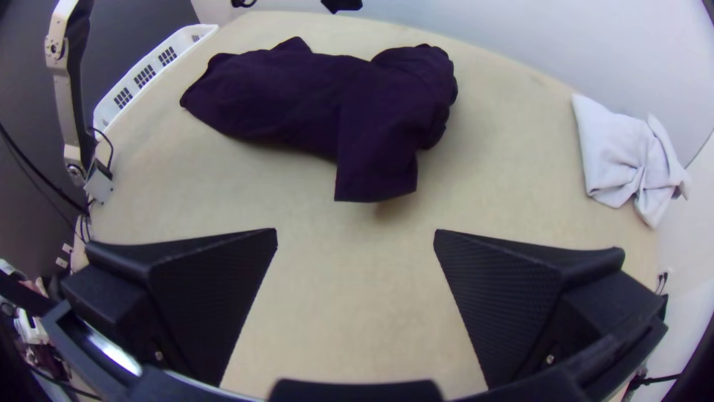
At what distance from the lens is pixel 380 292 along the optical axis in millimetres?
221

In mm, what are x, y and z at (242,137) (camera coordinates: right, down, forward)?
(-168, -49, 347)

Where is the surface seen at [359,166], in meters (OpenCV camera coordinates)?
(0.002, -0.004, 0.223)

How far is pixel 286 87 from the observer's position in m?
0.348

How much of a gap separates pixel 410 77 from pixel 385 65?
4.3 cm

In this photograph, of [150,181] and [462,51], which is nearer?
[150,181]

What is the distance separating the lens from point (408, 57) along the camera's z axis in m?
0.266

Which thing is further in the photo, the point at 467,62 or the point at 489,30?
the point at 489,30

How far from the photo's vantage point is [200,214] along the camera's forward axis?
289 millimetres

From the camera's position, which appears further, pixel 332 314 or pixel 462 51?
pixel 462 51

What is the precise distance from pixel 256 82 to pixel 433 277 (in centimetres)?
36.1

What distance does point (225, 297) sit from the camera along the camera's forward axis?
0.065 metres

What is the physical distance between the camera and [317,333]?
0.667 feet

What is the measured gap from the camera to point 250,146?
0.343 metres

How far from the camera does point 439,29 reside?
0.568 metres

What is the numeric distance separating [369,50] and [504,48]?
1.133 ft

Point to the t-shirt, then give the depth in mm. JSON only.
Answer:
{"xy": [297, 97], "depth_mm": 334}

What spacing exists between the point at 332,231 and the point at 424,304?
0.119 meters
